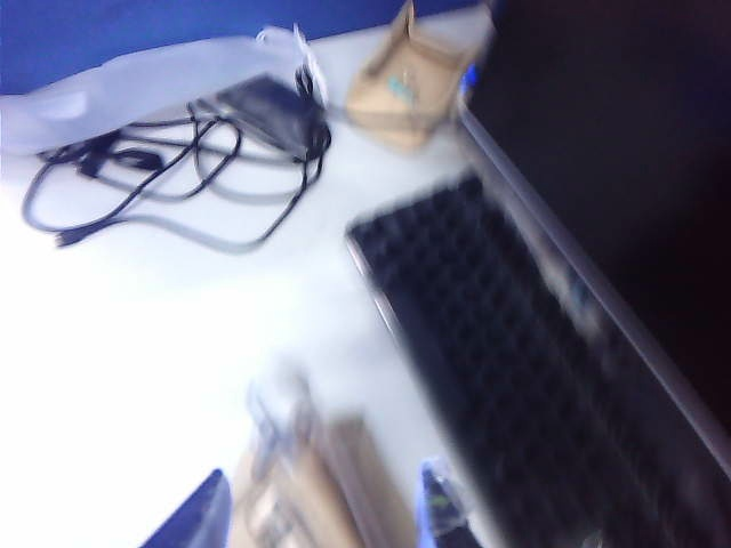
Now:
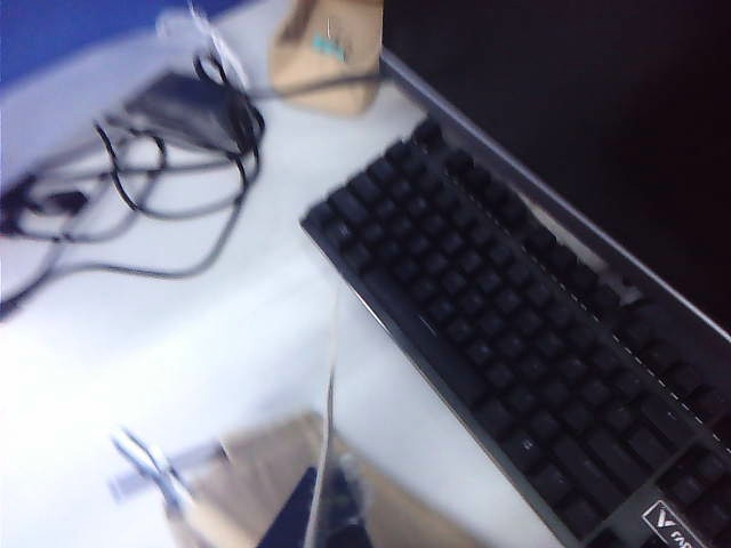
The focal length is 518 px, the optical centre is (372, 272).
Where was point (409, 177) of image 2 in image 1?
[446, 218]
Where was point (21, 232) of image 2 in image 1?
[98, 177]
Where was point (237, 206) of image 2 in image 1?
[293, 203]
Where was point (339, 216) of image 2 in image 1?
[381, 236]
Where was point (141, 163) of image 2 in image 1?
[214, 145]
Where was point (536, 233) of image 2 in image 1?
[544, 294]
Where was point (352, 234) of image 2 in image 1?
[388, 254]
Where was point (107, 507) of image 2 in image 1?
[119, 434]
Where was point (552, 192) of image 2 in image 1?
[573, 264]
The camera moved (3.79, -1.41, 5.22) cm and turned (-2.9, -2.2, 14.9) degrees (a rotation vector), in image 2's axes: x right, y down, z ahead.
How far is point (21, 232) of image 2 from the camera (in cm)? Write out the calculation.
In image 1: (98, 177)
Lens distortion: small
Without the rotation = (98, 177) rotated by (2.9, 2.2, -14.9) degrees = (103, 223)
Parallax in x = 103 - 21 = 82 px
Pixels from centre = 103 - 372 = -269 px
Depth = (focal length · move right - pixels from centre · move ahead) / parallax = (518 · 3.79 - (-269) · 5.22) / 82 = (1963.22 - (-1404.18)) / 82 = 3367.4 / 82 = 41.1 cm
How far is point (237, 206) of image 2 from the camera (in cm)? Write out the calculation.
In image 1: (293, 203)
Lens distortion: small
Without the rotation = (293, 203) rotated by (2.9, 2.2, -14.9) degrees = (294, 197)
Parallax in x = 294 - 237 = 57 px
Pixels from centre = 294 - 372 = -78 px
Depth = (focal length · move right - pixels from centre · move ahead) / parallax = (518 · 3.79 - (-78) · 5.22) / 57 = (1963.22 - (-407.16)) / 57 = 2370.38 / 57 = 41.6 cm
